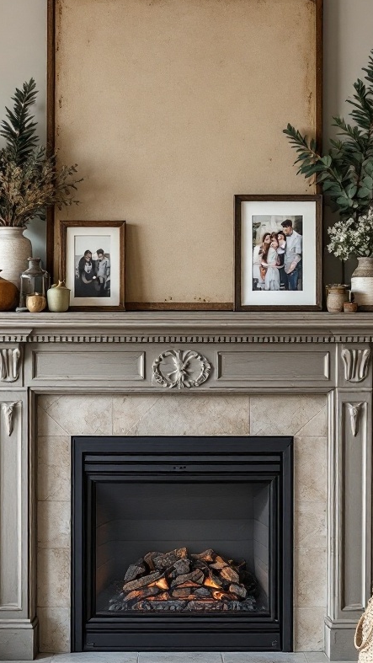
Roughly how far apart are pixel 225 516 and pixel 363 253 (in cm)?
121

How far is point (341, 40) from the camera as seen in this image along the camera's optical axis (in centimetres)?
304

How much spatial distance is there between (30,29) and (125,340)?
1.36 metres

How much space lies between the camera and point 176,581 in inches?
116

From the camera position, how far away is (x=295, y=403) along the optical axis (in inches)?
113

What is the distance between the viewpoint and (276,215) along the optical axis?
9.71 ft

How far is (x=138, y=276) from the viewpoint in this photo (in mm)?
2981

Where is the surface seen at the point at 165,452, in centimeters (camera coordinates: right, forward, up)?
(-8, 286, -48)

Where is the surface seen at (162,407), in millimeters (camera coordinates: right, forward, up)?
(-93, 2862, -299)

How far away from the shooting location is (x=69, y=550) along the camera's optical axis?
286 cm

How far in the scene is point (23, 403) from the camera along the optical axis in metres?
2.81

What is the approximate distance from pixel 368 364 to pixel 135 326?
3.00 feet

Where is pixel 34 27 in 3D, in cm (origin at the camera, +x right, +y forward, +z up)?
(-63, 302, 125)

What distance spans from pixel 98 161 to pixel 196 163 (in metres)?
0.40

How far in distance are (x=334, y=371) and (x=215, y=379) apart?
46 cm

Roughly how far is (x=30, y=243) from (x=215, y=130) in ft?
2.88

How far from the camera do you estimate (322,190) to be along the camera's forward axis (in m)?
3.00

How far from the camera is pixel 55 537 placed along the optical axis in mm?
2860
